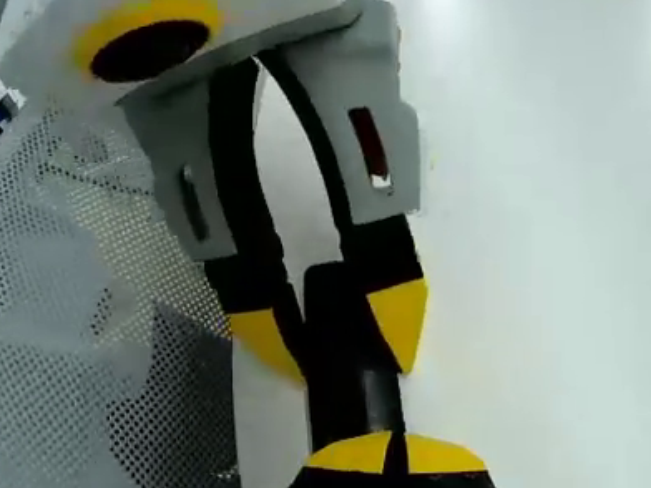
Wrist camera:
Operator: Compare the depth of pixel [598, 150] and the remote at [342, 377]; which is closer to the camera?
Robot: remote at [342, 377]
Operator: What's the depth to pixel [366, 357]? Answer in mm. Just the number.
Robot: 132
Operator: Pixel [558, 112] from the remote at [342, 377], distance? Answer in mm. Just the number.
Robot: 228
Operator: How much farther into the scene does pixel [284, 163] lie than pixel [646, 283]? Answer in mm. Just the number.
Robot: 128
Operator: I wonder if pixel [648, 291] is further away from the camera than pixel [558, 112].
Robot: no
